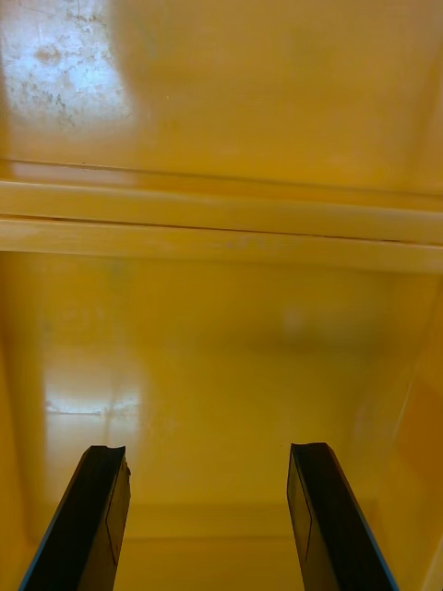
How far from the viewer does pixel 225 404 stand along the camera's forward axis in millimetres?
275

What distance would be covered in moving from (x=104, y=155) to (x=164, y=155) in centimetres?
3.5

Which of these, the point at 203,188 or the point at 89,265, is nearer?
the point at 203,188

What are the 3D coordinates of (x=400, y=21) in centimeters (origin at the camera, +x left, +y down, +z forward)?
(-10.3, -14.5, 19.6)

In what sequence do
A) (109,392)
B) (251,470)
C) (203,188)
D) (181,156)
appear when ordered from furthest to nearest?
(251,470) → (109,392) → (181,156) → (203,188)

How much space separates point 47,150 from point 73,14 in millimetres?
70

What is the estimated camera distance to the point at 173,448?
286mm

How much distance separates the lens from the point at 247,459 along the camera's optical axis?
29.5 cm

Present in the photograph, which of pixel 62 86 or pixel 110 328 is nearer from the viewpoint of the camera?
pixel 62 86

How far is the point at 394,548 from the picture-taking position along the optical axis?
0.296 meters

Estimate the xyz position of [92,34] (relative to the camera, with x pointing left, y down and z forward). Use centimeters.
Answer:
(6.3, -13.3, 18.9)

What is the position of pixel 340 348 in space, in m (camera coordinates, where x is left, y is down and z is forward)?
(-0.093, 0.045, 0.264)

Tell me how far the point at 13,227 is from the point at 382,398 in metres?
0.278

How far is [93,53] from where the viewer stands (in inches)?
7.56

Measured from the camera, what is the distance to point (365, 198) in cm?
21.9

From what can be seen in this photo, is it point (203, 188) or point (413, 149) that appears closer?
point (203, 188)

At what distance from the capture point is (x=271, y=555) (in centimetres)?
32.5

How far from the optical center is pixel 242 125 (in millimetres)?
209

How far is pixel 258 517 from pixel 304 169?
29.4cm

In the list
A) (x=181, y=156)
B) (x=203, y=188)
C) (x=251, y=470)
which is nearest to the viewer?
(x=203, y=188)

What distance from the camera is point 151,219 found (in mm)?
161

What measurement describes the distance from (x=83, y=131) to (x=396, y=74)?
18.1 cm

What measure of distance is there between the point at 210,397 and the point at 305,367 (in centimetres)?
7.4
